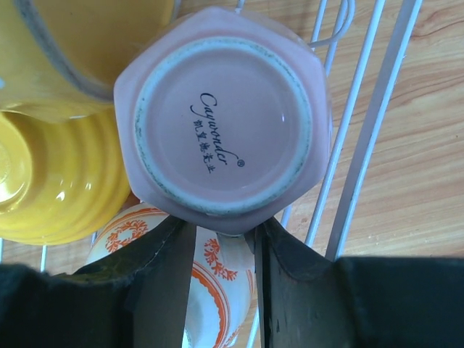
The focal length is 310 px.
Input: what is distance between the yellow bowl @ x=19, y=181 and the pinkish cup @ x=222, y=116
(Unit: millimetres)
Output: 120 millimetres
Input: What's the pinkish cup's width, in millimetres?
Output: 66 millimetres
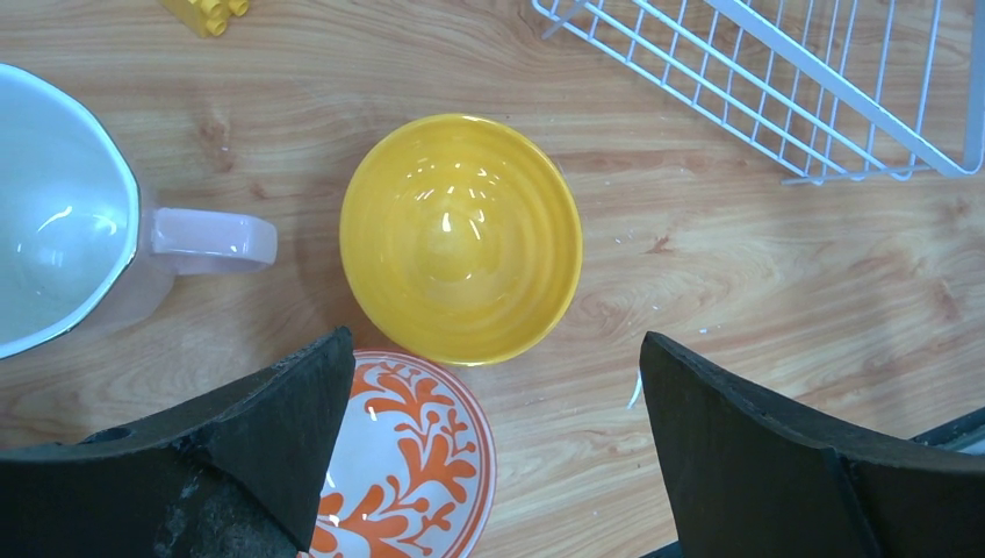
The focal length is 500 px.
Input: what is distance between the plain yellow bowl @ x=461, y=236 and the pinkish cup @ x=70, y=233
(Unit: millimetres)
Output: 180 millimetres
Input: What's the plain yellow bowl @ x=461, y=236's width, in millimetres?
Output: 125 millimetres
